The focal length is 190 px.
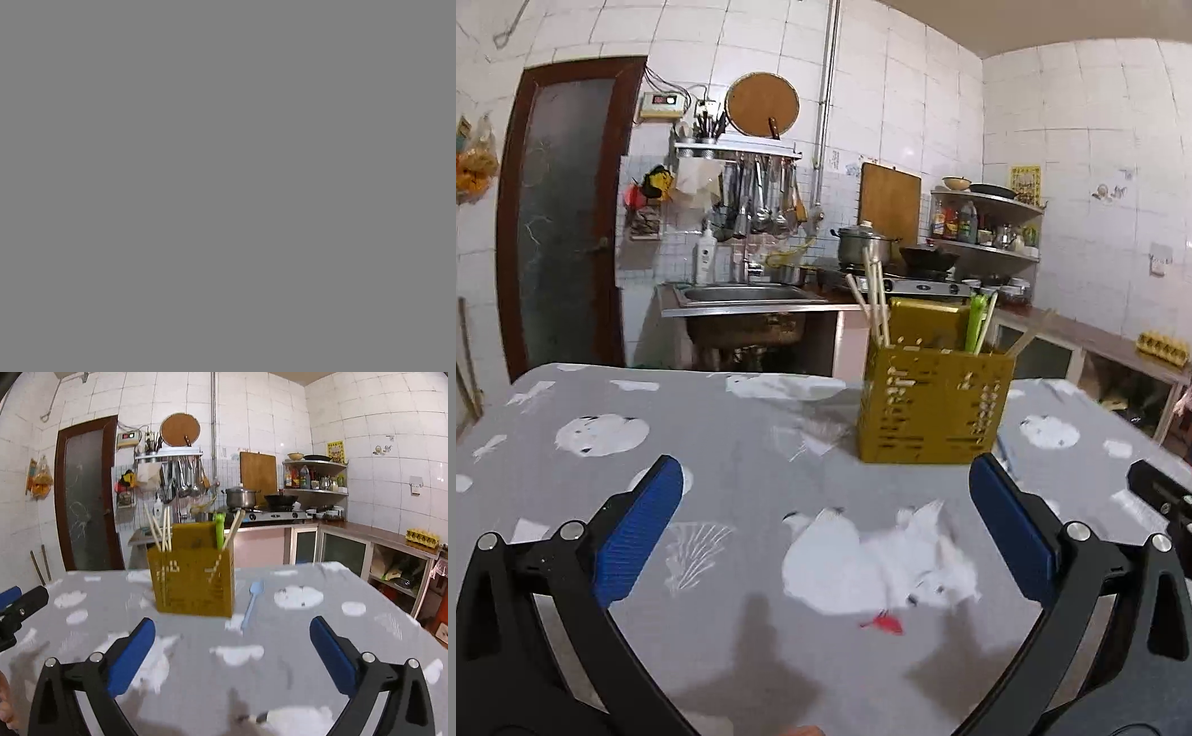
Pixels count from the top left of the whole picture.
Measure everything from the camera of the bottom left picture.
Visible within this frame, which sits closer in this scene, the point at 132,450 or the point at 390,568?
the point at 390,568

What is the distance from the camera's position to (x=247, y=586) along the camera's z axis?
44.7 centimetres

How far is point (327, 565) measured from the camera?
53.4 cm

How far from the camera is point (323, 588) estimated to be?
1.333ft

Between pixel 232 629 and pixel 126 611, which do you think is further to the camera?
pixel 126 611

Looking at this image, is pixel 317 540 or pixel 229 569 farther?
pixel 317 540

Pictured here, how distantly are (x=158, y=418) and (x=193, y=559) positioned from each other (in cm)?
172.0

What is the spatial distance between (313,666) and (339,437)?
237.0cm

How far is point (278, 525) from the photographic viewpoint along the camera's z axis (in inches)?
54.11

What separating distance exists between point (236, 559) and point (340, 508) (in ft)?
4.30

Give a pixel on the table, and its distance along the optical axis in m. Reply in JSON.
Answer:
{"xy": [369, 637], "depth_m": 0.223}

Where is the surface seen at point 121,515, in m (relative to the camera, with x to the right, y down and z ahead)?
(-0.909, -0.348, 1.477)

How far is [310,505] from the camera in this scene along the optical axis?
2088 millimetres

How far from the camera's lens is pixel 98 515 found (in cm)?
141.4

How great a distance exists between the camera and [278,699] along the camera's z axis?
0.16 metres

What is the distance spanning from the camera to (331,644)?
0.240 ft

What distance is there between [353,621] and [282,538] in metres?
1.29

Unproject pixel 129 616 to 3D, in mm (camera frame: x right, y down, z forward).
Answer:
(-193, 126, 335)
